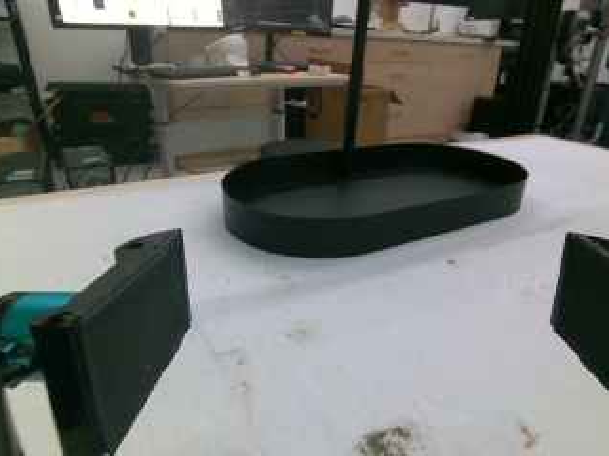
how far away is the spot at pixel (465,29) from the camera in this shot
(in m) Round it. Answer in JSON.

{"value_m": 3.3}

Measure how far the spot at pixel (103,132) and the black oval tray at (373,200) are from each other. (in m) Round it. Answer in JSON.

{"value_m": 2.4}

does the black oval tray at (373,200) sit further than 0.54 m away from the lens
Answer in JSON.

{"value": false}

